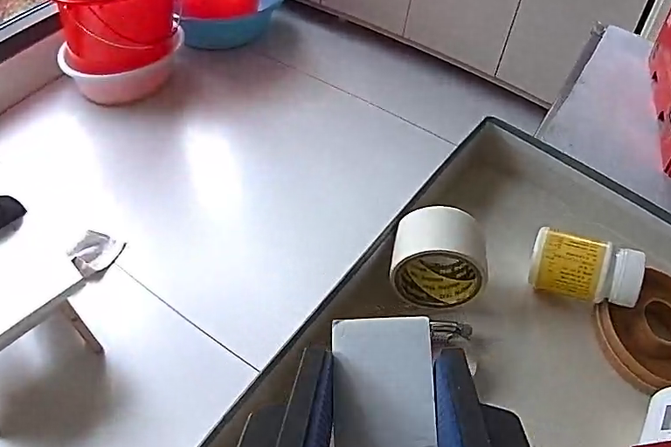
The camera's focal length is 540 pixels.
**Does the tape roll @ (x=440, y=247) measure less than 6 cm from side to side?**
Yes

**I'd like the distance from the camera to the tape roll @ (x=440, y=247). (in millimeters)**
245 mm

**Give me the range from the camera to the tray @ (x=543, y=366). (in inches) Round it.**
10 in

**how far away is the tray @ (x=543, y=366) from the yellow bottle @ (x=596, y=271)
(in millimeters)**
57 mm

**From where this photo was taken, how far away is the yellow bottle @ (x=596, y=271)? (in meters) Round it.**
0.26 m

